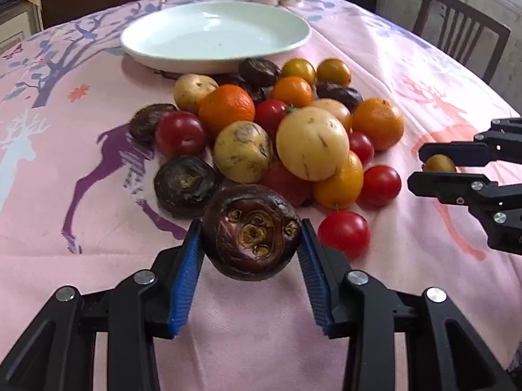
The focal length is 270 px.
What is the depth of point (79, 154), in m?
0.204
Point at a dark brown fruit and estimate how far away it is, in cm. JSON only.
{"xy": [143, 126], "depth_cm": 19.9}
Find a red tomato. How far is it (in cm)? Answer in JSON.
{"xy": [345, 231], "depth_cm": 13.9}
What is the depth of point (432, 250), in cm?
14.5
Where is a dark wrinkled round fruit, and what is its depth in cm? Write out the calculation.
Location: (250, 234)
Opposite edges: (244, 279), (257, 185)
Apparent span = √((257 - 244)² + (279 - 185)²) = 95 px
Real span ≈ 4.0 cm
Depth = focal length × real span / apparent span = 270 × 4.0 / 95 = 11.4 cm
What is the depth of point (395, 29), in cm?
43.3
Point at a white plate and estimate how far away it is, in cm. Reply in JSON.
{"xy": [199, 36], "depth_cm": 35.9}
